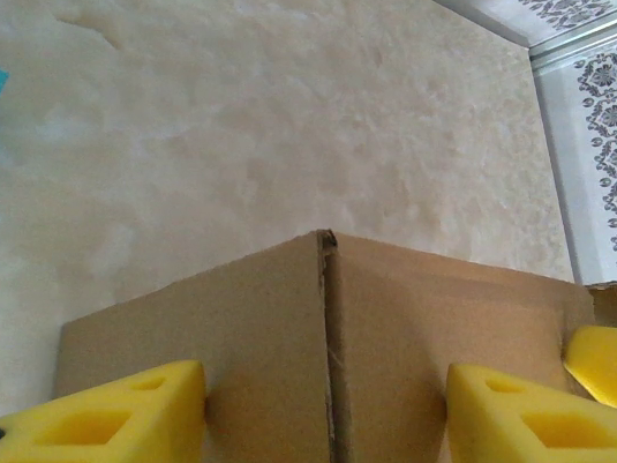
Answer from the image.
* **further back: point (472, 417) or point (168, 97):** point (168, 97)
* **nearer to lens (the paper box at pixel (398, 333) / point (441, 207)):** the paper box at pixel (398, 333)
* **point (396, 228) vs point (367, 283) farther:** point (396, 228)
* **the paper box at pixel (398, 333)–point (441, 207) distance:** 33.1 cm
* **camera proximity point (47, 441) vs point (390, 17):** point (47, 441)
* **point (367, 283) / point (390, 17) distance:** 37.0 cm
